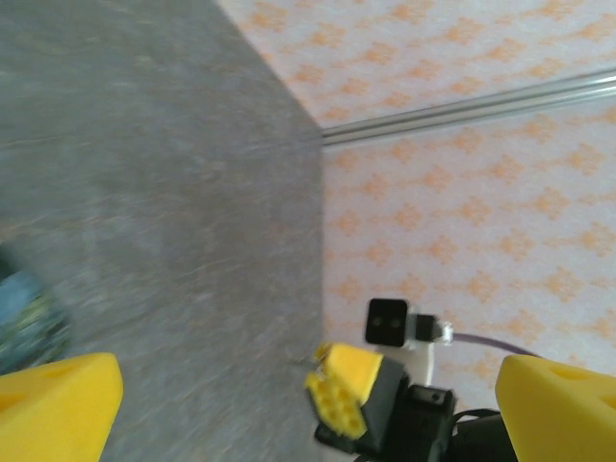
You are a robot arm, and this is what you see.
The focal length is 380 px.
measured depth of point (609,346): 58.7 cm
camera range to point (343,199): 82.1 cm
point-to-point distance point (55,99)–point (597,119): 79.2 cm
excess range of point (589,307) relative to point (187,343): 22.7 cm
